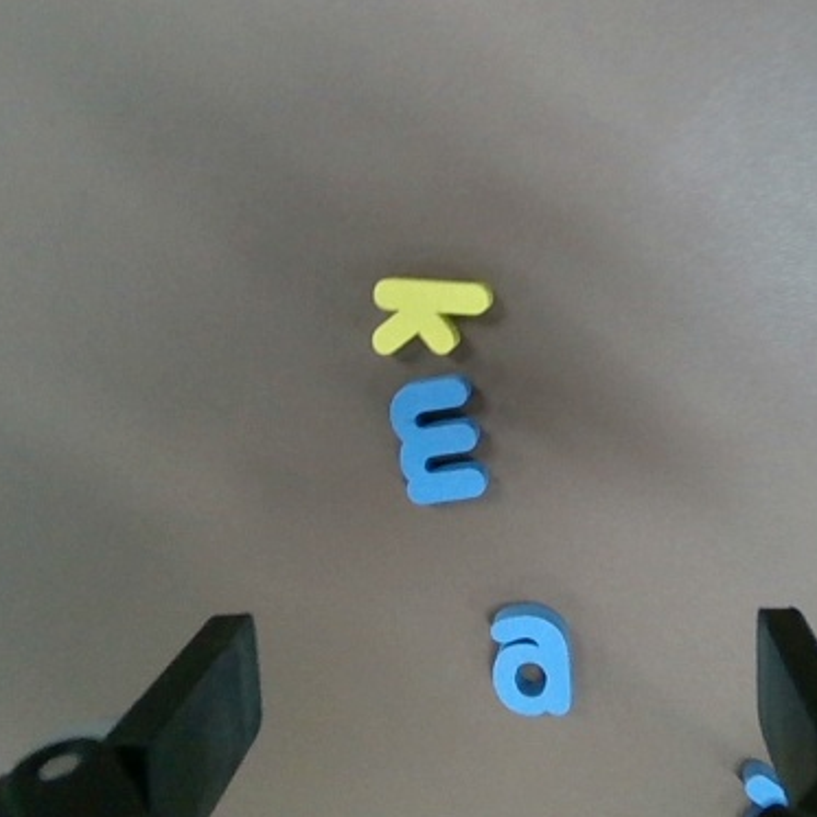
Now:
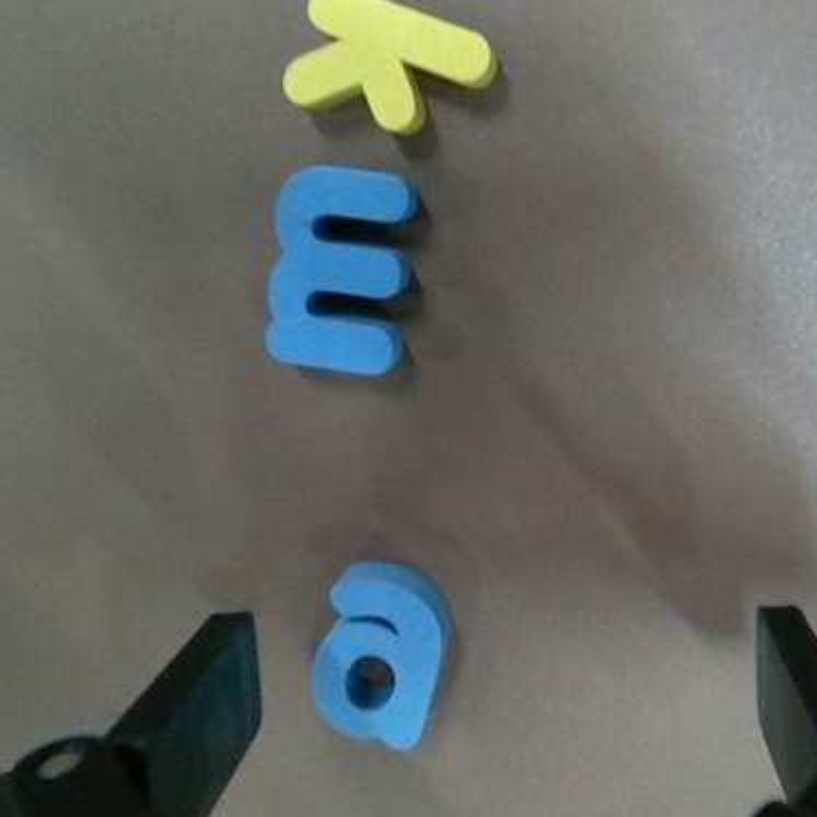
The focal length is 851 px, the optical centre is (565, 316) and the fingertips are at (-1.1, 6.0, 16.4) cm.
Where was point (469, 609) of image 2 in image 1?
[577, 617]
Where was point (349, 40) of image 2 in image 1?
[403, 310]
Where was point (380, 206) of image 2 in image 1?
[450, 398]
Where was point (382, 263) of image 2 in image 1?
[462, 430]
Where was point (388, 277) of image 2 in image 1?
[468, 436]
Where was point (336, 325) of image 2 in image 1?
[445, 474]
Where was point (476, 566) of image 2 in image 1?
[573, 589]
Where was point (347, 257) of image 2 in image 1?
[441, 432]
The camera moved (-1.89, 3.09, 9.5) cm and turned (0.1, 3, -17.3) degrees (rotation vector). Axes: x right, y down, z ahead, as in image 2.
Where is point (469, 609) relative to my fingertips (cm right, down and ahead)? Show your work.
Match in image 1: (577, 617)
Lens distortion: small
With the camera's turn undone = (577, 617) rotated by (-0.1, -3, 17.3) degrees = (442, 603)
Shift in x = 442 - 469 = -27 px
Pixels from centre = 442 - 565 = -123 px
Depth = (focal length * move right - pixels from centre * move ahead) / shift = (851 * (-1.89) - (-123) * 9.5) / (-27) = (-1608.39 - (-1168.5)) / (-27) = -439.89 / (-27) = 16.3 cm
Right of the camera = (x - centre x) * depth / focal length = (469 - 565) * 16.3 / 851 = -1.8 cm
Down from the camera = (y - centre y) * depth / focal length = (609 - 316) * 16.3 / 851 = 5.6 cm
From the fingertips = (right, down, depth) - fingertips = (-1.8, 5.6, 16.3) - (-1.1, 6.0, 16.4) = (-0.7, -0.4, -0.1) cm
Is that point where the fingertips would close? yes
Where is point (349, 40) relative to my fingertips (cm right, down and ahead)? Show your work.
Match in image 1: (403, 310)
Lens distortion: small
With the camera's turn undone = (403, 310) rotated by (-0.1, -3, 17.3) degrees = (366, 256)
Shift in y = 256 - 40 = 216 px
Pixels from centre = 256 - 316 = -60 px
Depth = (focal length * move down - pixels from centre * move ahead) / shift = (851 * 3.09 - (-60) * 9.5) / 216 = (2629.59 - (-570)) / 216 = 3199.59 / 216 = 14.8 cm
Right of the camera = (x - centre x) * depth / focal length = (349 - 565) * 14.8 / 851 = -3.8 cm
Down from the camera = (y - centre y) * depth / focal length = (40 - 316) * 14.8 / 851 = -4.8 cm
From the fingertips = (right, down, depth) - fingertips = (-3.8, -4.8, 14.8) - (-1.1, 6.0, 16.4) = (-2.7, -10.8, -1.6) cm
Is that point where the fingertips would close? no
